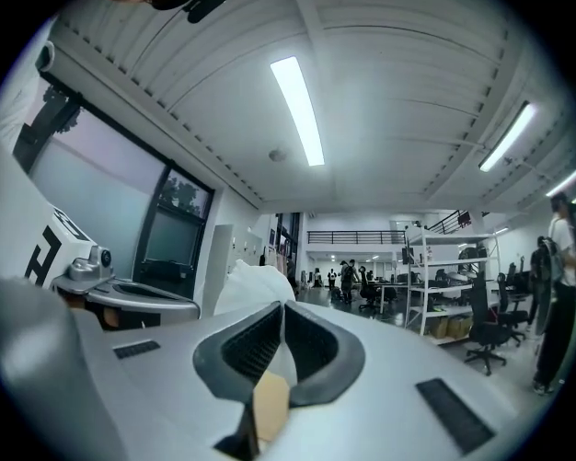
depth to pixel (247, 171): 2.25 metres
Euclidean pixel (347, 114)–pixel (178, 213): 2.53 metres
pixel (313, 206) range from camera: 2.92 metres
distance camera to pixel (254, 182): 2.57 metres
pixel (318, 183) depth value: 2.44 metres
